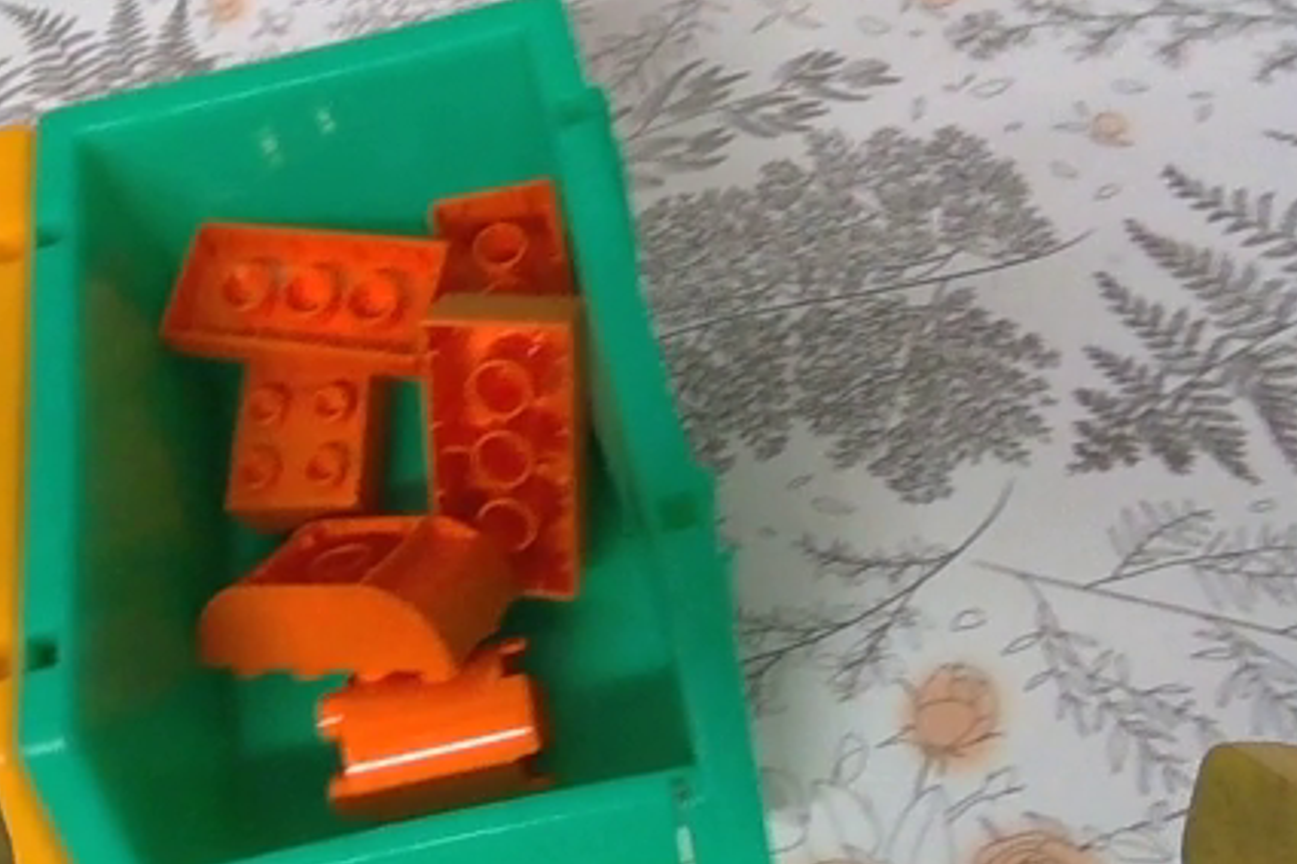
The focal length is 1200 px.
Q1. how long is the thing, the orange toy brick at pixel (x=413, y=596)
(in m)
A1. 0.062 meters

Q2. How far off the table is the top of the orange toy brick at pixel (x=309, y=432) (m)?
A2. 0.026 meters

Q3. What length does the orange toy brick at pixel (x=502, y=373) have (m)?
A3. 0.056 meters

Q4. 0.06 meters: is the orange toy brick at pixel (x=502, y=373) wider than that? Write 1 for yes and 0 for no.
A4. 0

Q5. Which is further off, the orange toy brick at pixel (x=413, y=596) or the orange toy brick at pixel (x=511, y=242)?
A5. the orange toy brick at pixel (x=511, y=242)

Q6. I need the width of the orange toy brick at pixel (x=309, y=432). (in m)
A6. 0.036 meters

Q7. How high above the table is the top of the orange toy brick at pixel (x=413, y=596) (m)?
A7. 0.050 meters

